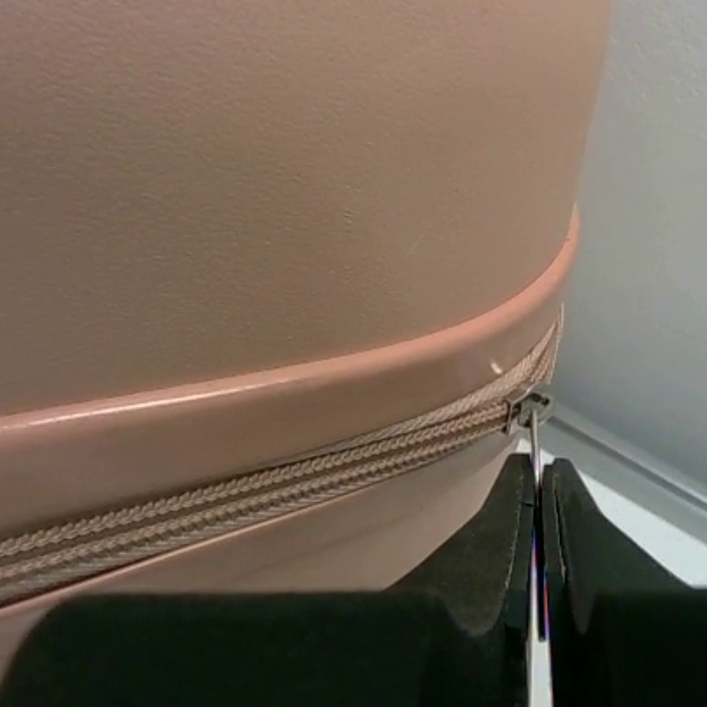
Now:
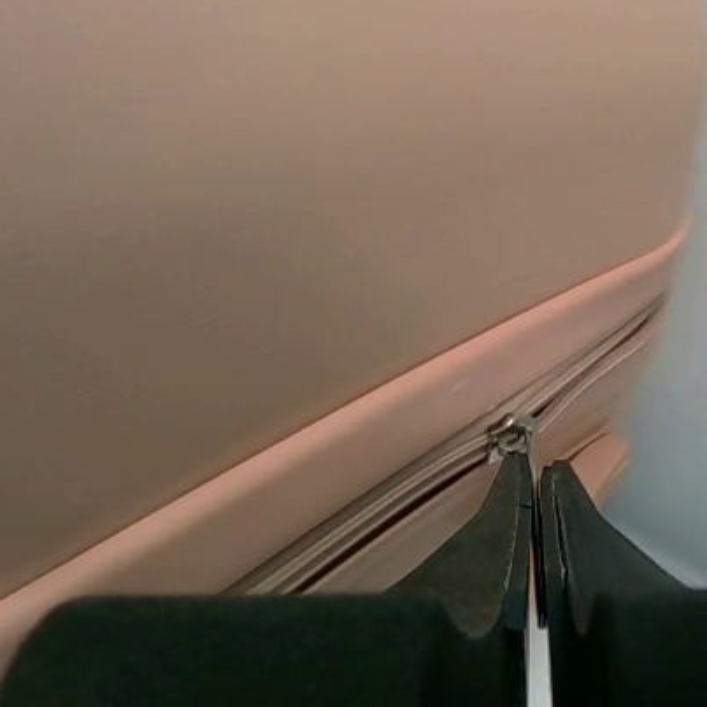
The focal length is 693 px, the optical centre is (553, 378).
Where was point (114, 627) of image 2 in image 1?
on the gripper
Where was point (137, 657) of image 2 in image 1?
on the gripper
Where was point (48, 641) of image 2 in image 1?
on the gripper
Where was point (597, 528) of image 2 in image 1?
on the gripper
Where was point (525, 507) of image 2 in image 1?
on the gripper
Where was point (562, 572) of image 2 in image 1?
on the gripper
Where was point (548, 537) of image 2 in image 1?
on the gripper
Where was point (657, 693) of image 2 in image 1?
on the gripper
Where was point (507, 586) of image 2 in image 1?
on the gripper
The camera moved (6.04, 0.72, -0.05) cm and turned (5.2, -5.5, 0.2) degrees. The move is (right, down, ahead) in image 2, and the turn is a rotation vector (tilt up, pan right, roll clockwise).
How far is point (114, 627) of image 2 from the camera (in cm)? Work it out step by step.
Match in image 1: it moves with the camera, so can't triangulate
Depth: about 3.3 cm
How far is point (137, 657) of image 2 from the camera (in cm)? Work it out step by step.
Match in image 1: it moves with the camera, so can't triangulate
Depth: about 3.2 cm
